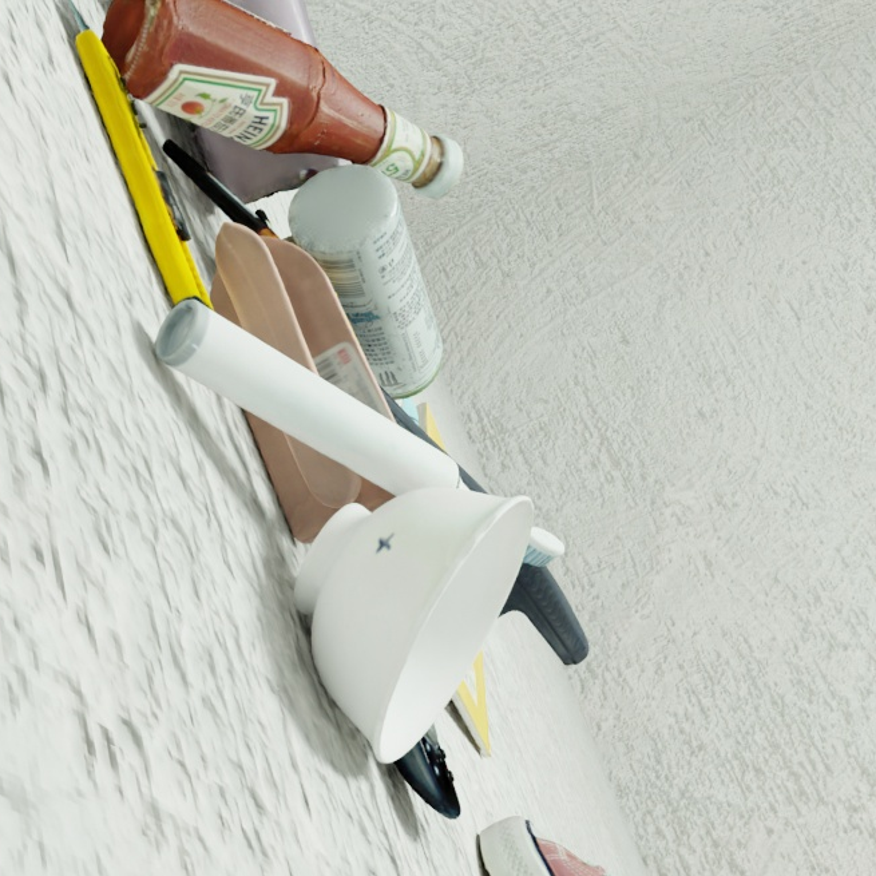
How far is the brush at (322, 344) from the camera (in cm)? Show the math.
Edges: (226, 222), (340, 508)
Actual size across the line of sight: about 14.0 cm
Size in pixels = sqrt((340 - 226)^2 + (508 - 222)^2) = 308 px
Focal length: about 1230 px
Depth = focal length * actual size / size in pixels = 1230 * 14.0 / 308 = 55.9 cm
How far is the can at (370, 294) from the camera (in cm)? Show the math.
Edges: (330, 168), (401, 398)
Actual size across the line of sight: about 13.3 cm
Size in pixels = sqrt((401 - 330)^2 + (398 - 168)^2) = 241 px
Depth = focal length * actual size / size in pixels = 1230 * 13.3 / 241 = 67.9 cm
